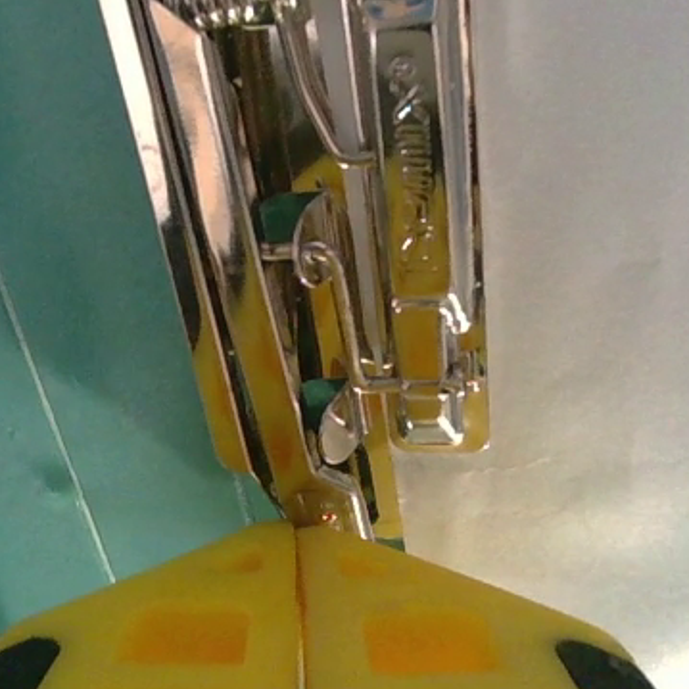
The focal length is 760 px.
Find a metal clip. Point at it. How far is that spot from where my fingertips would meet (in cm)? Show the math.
Where the fingertips would meet: at (306, 557), depth ≈ 9.4 cm
Metal clip: at (292, 56), depth ≈ 6.5 cm
Forward = object depth - fingertip depth = 6.5 - 9.4 = -2.9 cm
Right of the fingertips ≈ -0.2 cm
Down from the fingertips ≈ -5.4 cm
Total distance = sqrt(forward^2 + right^2 + down^2) = sqrt((-2.9)^2 + (-0.2)^2 + (-5.4)^2) = 6.1 cm
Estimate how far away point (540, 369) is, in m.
0.08
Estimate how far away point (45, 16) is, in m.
0.07
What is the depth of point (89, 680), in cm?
5.8
